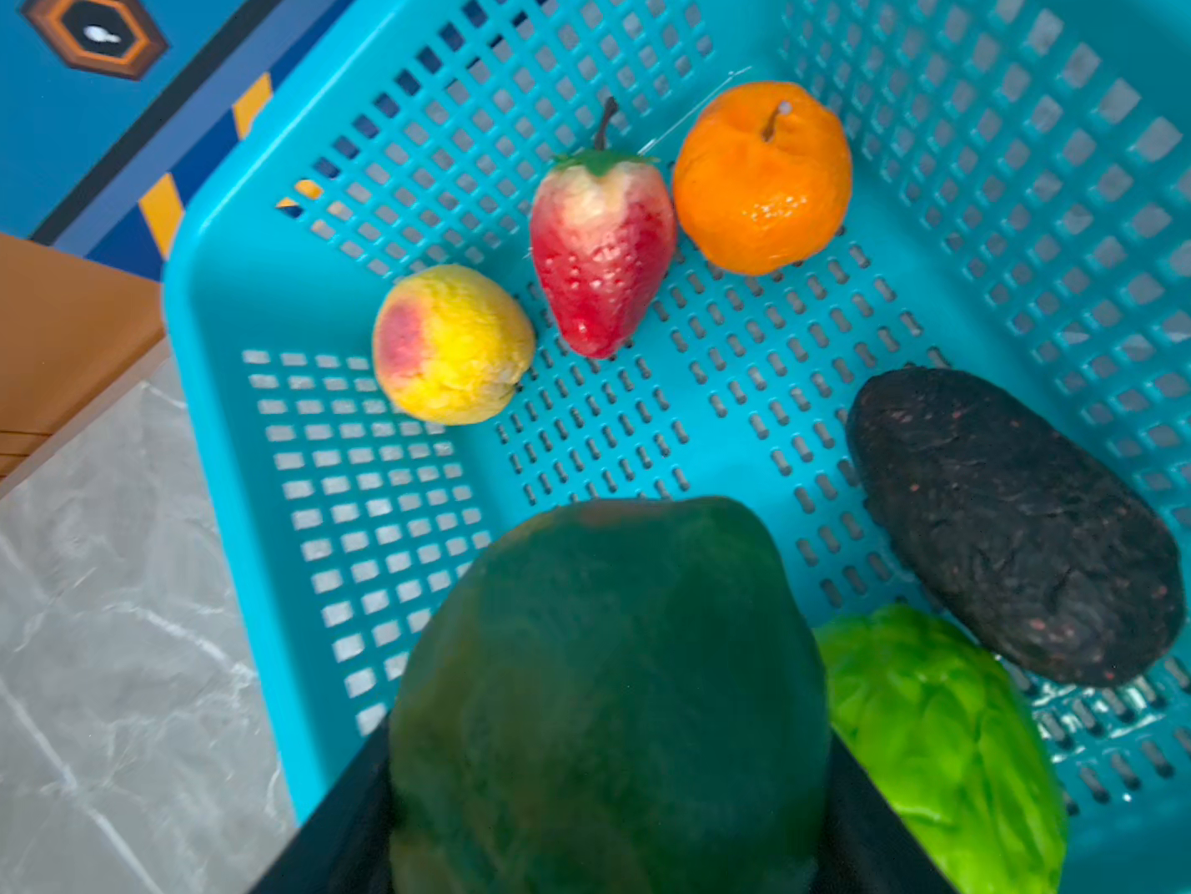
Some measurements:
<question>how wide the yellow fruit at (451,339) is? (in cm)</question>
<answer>Roughly 6.0 centimeters.</answer>
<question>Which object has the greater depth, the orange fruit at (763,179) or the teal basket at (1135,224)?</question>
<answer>The orange fruit.</answer>
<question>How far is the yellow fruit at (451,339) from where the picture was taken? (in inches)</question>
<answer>Roughly 8.5 inches.</answer>
